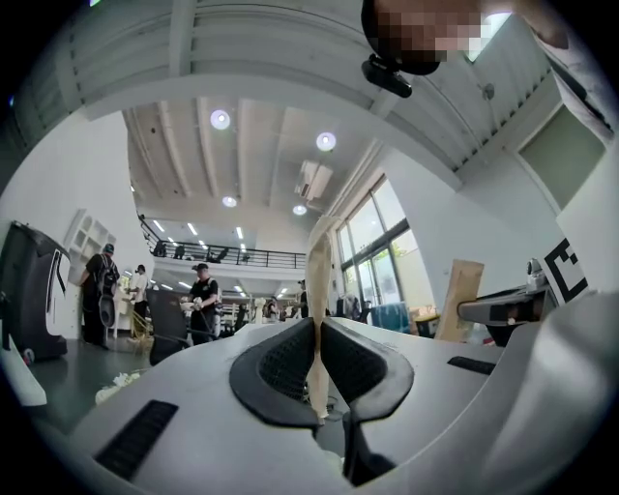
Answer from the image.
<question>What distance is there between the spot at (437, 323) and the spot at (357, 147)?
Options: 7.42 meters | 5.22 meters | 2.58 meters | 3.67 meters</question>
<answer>5.22 meters</answer>
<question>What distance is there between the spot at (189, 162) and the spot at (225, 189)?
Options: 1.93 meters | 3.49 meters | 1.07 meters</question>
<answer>1.93 meters</answer>
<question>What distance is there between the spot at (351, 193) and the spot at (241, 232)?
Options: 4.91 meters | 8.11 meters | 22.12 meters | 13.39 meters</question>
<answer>4.91 meters</answer>
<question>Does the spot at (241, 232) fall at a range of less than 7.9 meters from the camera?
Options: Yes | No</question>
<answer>Yes</answer>
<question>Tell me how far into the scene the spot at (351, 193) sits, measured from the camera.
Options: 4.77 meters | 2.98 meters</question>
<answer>4.77 meters</answer>
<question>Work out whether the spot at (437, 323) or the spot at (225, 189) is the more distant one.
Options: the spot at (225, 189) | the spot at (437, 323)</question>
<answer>the spot at (225, 189)</answer>
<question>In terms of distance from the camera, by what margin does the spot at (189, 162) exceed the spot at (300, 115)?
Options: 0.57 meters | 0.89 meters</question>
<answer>0.89 meters</answer>
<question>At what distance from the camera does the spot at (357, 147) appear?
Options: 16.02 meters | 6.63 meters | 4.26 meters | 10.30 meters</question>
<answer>4.26 meters</answer>
